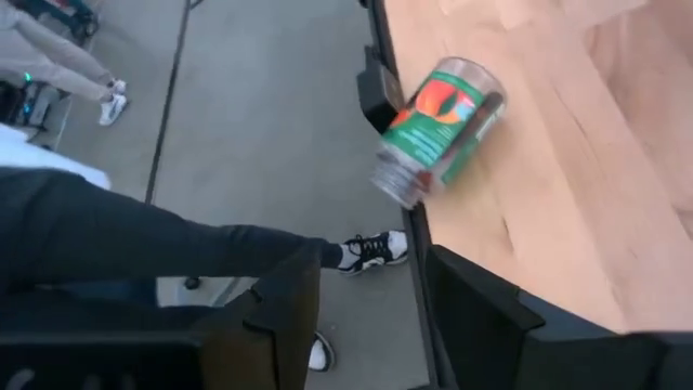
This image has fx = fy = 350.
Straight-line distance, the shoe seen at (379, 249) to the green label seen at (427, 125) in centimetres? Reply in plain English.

Straight line: 94.6 centimetres.

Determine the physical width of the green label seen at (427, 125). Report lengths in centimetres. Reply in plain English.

Around 4.3 centimetres across.

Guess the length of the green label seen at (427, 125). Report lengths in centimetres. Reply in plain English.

I'd say 6.4 centimetres.

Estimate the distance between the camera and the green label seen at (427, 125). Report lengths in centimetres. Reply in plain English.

It's about 24.5 centimetres away.

